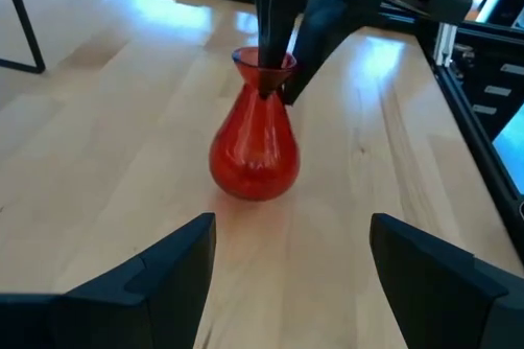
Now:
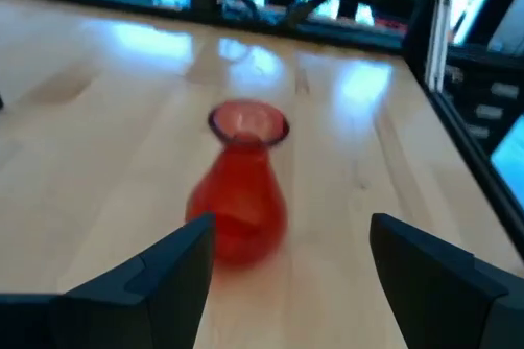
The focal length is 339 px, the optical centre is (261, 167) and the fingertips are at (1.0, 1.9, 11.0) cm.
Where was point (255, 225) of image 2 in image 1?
[268, 168]
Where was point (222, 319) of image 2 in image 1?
[233, 254]
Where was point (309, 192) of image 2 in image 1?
[314, 153]
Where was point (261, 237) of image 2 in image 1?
[272, 181]
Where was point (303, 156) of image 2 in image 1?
[311, 121]
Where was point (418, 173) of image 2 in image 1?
[415, 143]
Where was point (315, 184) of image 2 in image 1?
[320, 146]
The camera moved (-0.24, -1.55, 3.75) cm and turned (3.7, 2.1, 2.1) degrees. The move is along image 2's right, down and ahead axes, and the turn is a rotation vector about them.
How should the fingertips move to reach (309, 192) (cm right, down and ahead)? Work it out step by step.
In image 1: (314, 153)
Lens distortion: small
Without the rotation = (314, 153) rotated by (-3.7, -2.1, -2.1) degrees = (301, 173)
Disparity in y = 173 - 192 = -19 px
Pixels from centre = 173 - 167 = 6 px
Depth = (focal length * move down - pixels from centre * move ahead) / disparity = (339 * (-1.55) - 6 * 3.75) / (-19) = (-525.45 - 22.5) / (-19) = -547.95 / (-19) = 28.8 cm
Right of the camera = (x - centre x) * depth / focal length = (309 - 261) * 28.8 / 339 = 4.1 cm
Down from the camera = (y - centre y) * depth / focal length = (192 - 167) * 28.8 / 339 = 2.1 cm
Offset = (right, down, depth) - fingertips = (4.1, 2.1, 28.8) - (1.0, 1.9, 11.0) = (3.1, 0.2, 17.8) cm
Between the fingers? no
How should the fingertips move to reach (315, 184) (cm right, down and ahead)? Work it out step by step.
In image 1: (320, 146)
Lens distortion: small
Without the rotation = (320, 146) rotated by (-3.7, -2.1, -2.1) degrees = (307, 166)
Disparity in y = 166 - 184 = -18 px
Pixels from centre = 166 - 167 = -1 px
Depth = (focal length * move down - pixels from centre * move ahead) / disparity = (339 * (-1.55) - (-1) * 3.75) / (-18) = (-525.45 - (-3.75)) / (-18) = -521.7 / (-18) = 29.0 cm
Right of the camera = (x - centre x) * depth / focal length = (315 - 261) * 29.0 / 339 = 4.6 cm
Down from the camera = (y - centre y) * depth / focal length = (184 - 167) * 29.0 / 339 = 1.5 cm
Offset = (right, down, depth) - fingertips = (4.6, 1.5, 29.0) - (1.0, 1.9, 11.0) = (3.6, -0.4, 18.0) cm
Between the fingers? no
